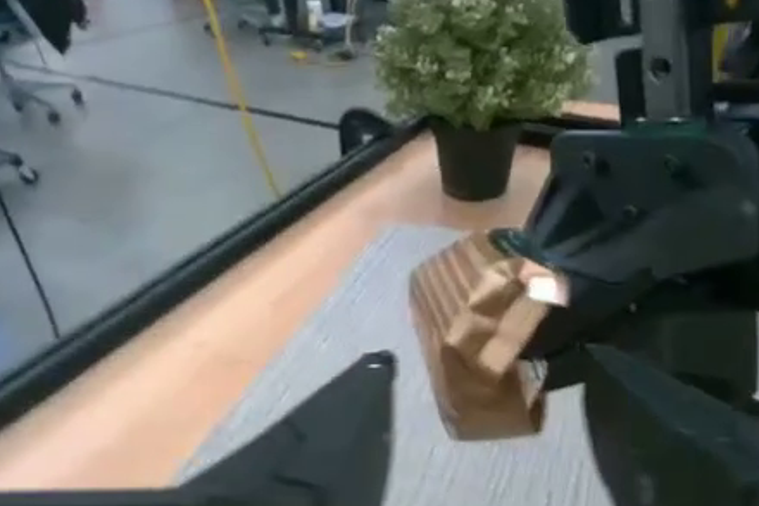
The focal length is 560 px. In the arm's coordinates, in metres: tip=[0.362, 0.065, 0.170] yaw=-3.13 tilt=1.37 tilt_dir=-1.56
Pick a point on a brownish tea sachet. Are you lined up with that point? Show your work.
Brownish tea sachet: at (478, 349)
Where the gripper would land if lowered vertically: (480, 408)
Error right in the picture ≈ -0.001 m
Error up in the picture ≈ 0.008 m
Picture right, in the arm's axes = (cos(yaw), sin(yaw)) = (cos(-3.13), sin(-3.13)) = (-1.000, -0.012)
Picture up, in the arm's axes = (-sin(yaw), cos(yaw)) = (0.012, -1.000)
Move = error right * picture right + error up * picture up = -0.001 * (-1.000, -0.012) + 0.008 * (0.012, -1.000) = (0.001, -0.008) m
Target = tip + move = (0.362, 0.065) + (0.001, -0.008) = (0.363, 0.057) m
Distance to move = sqrt(0.001^2 + (-0.008)^2) = 0.008 m
Lined up (within 0.02 m)? 0.008 < 0.02, so yes
